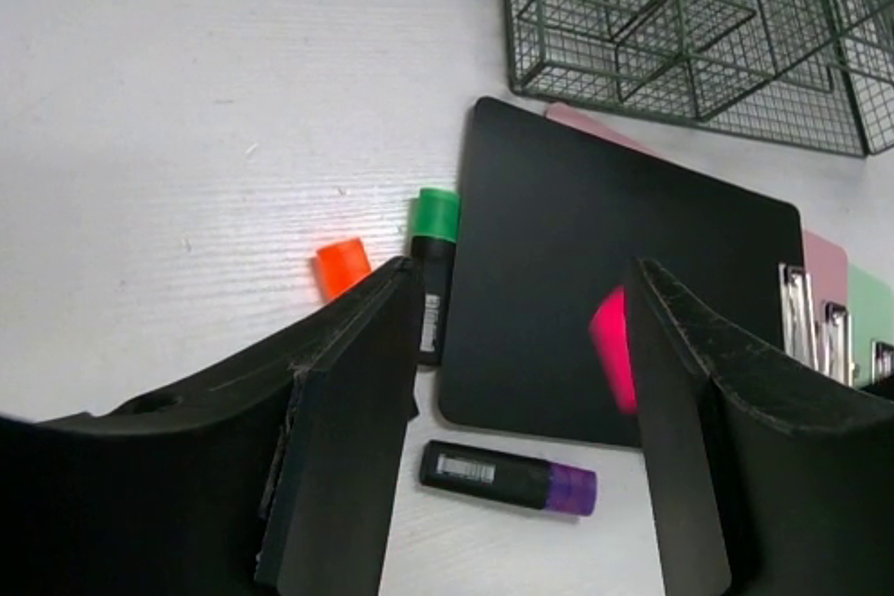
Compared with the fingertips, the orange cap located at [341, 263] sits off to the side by 11 centimetres left.
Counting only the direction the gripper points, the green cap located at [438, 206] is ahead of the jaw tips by 18 centimetres.
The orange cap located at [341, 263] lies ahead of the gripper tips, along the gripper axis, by 13 centimetres.
